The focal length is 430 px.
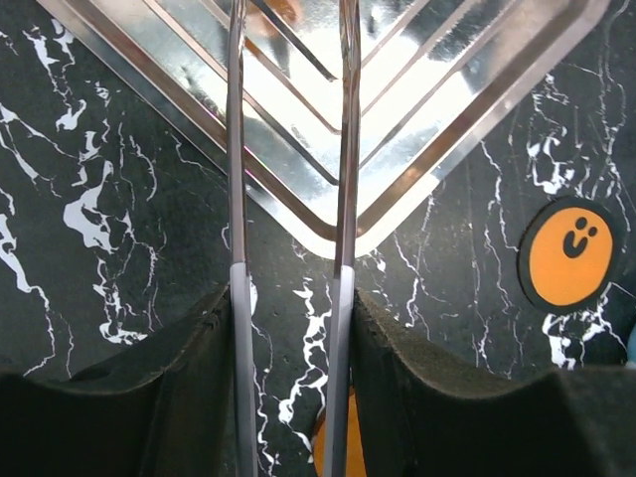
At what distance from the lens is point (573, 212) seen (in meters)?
0.316

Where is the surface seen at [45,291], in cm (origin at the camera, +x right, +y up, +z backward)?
(-17.8, -3.5, -27.0)

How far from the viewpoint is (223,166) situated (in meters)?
0.264

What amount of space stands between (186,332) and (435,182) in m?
0.225

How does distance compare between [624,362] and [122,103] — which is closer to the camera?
[122,103]

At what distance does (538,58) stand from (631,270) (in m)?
0.183

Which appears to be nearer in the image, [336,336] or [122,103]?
[336,336]

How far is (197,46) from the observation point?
0.250 meters

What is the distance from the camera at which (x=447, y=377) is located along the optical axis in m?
0.074

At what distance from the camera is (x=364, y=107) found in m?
0.274

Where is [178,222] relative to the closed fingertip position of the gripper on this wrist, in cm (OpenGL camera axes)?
(-8.1, 3.0, -12.4)

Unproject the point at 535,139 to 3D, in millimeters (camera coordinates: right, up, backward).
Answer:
(148, 68, -300)

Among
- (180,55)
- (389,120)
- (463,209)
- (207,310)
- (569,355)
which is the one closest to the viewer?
(207,310)

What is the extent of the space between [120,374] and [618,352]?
1.324 ft

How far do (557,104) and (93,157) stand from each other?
30.4 cm

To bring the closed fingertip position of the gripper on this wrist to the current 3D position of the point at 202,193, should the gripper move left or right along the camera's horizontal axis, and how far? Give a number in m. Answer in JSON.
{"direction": "left", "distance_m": 0.065}

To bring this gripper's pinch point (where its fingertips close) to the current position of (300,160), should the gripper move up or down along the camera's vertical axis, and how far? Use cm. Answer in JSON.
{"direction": "up", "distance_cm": 6.9}

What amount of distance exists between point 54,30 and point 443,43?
0.231 metres

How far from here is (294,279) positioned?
0.970 ft

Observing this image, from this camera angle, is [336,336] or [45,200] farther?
[45,200]

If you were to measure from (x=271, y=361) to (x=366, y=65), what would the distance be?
0.210 metres

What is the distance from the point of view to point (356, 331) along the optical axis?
10.0 cm

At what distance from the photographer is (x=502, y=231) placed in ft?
1.025

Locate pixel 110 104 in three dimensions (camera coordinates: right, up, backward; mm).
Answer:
(-124, 80, -250)

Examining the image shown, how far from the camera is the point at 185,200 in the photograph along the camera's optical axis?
271 mm

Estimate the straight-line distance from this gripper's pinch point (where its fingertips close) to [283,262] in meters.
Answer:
0.143

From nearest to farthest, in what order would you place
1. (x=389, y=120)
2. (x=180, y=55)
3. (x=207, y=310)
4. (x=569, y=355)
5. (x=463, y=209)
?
1. (x=207, y=310)
2. (x=180, y=55)
3. (x=389, y=120)
4. (x=463, y=209)
5. (x=569, y=355)
